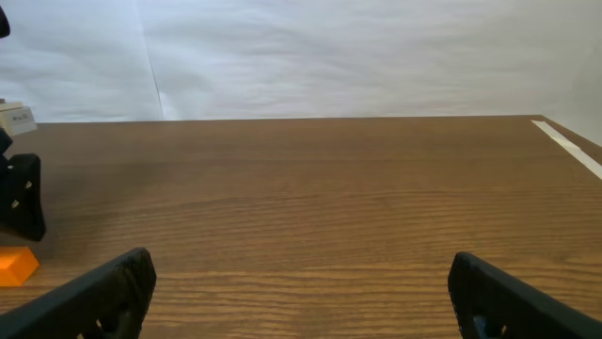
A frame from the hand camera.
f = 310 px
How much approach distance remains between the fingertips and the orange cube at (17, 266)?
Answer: Only counting the approach direction, the orange cube at (17, 266) is forward of the fingertip plane by 0.136 m.
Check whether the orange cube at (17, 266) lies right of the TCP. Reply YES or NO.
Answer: NO
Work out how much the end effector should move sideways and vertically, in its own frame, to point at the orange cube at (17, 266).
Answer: The in-plane displacement from the gripper axis to the orange cube at (17, 266) amounts to 0.272 m to the left and 0.142 m down.
